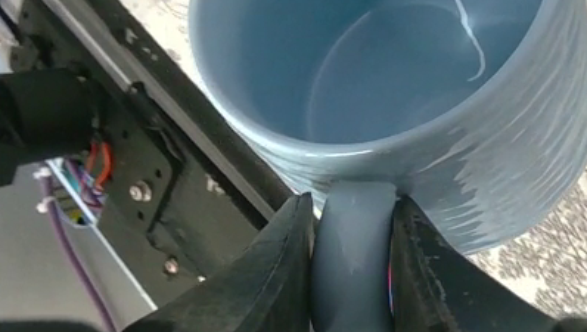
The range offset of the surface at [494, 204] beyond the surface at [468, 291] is 0.059 m.
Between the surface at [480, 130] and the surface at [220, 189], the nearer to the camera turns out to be the surface at [480, 130].
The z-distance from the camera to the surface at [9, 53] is 0.532 m.
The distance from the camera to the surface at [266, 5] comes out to 0.173 m.
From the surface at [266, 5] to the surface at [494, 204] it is 0.081 m.
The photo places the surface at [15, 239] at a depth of 0.595 m.
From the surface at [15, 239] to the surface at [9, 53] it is 0.169 m.
